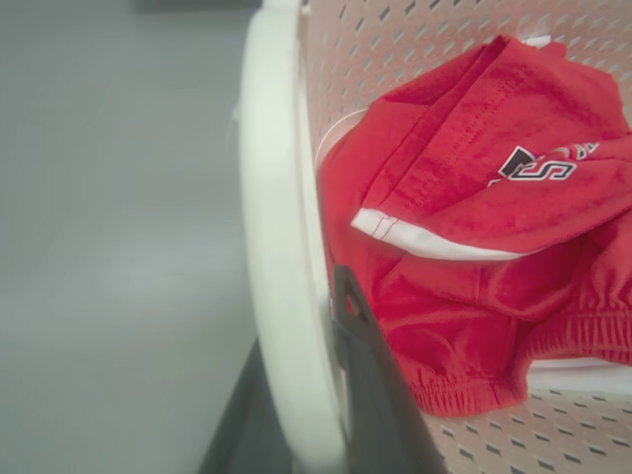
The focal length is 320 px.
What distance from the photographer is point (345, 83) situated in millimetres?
208

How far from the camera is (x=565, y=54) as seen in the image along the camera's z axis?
212mm

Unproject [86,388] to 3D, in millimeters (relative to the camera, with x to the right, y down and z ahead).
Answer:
(-158, 105, 219)

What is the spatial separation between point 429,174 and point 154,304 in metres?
0.20

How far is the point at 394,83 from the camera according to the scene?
22.0cm

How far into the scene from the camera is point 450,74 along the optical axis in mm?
201

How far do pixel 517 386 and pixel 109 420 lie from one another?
0.872 ft

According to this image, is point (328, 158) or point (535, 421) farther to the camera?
point (328, 158)

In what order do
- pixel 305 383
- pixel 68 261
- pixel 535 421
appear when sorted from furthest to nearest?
1. pixel 68 261
2. pixel 535 421
3. pixel 305 383

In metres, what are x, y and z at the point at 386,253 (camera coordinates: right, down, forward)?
(0.044, 0.010, 0.201)

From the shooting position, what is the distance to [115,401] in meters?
0.22

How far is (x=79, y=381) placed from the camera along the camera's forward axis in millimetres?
219

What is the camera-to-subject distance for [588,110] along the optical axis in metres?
0.17

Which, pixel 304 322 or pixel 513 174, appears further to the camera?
pixel 513 174

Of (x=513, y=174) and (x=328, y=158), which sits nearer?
(x=513, y=174)

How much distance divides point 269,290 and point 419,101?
0.656 ft

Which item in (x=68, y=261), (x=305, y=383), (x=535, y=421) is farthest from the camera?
(x=68, y=261)

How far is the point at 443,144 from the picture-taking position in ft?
0.62

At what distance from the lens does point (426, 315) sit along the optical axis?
7.38 inches

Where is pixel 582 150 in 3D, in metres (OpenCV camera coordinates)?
(0.138, -0.045, 0.163)

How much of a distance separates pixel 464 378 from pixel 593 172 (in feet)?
0.42

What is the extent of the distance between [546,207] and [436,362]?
4.02 inches
